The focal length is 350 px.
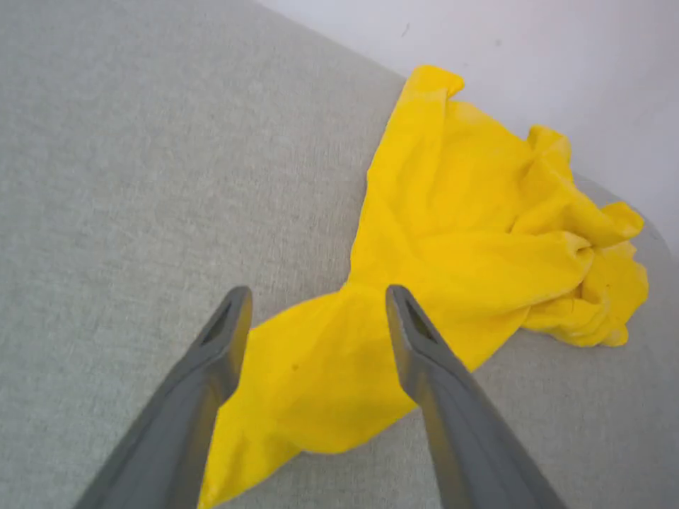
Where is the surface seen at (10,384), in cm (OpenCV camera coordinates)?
(-13.7, 5.5, 13.9)

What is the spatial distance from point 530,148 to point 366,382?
0.32 metres

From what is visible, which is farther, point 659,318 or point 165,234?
point 659,318

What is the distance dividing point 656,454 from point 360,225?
1.097 feet

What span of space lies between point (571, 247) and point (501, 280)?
0.08 m

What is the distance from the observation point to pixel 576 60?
49.3 cm

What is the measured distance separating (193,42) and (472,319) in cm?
28.4

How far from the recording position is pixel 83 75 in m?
0.20

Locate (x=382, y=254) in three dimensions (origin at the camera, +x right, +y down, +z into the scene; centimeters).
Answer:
(2.7, 0.0, 21.9)

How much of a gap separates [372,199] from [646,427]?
0.32 metres

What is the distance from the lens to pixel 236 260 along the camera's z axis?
194 millimetres

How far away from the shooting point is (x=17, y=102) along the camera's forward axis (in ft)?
0.59

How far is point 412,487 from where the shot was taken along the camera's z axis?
19.8 cm

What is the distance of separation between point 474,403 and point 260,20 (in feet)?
1.22

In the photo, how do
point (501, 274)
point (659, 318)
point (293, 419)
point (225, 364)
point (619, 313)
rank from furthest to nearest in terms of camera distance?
point (659, 318)
point (619, 313)
point (501, 274)
point (293, 419)
point (225, 364)

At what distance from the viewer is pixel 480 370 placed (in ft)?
0.80

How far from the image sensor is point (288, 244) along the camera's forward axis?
0.21 meters

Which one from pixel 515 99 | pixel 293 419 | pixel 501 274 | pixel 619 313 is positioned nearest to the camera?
pixel 293 419

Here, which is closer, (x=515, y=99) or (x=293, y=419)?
(x=293, y=419)

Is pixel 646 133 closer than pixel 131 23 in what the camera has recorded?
No

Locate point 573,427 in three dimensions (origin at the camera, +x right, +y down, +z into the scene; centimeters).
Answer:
(17.6, 13.0, 26.4)

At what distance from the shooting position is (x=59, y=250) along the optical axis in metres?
0.16

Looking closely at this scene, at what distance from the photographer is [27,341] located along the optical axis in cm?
14.5
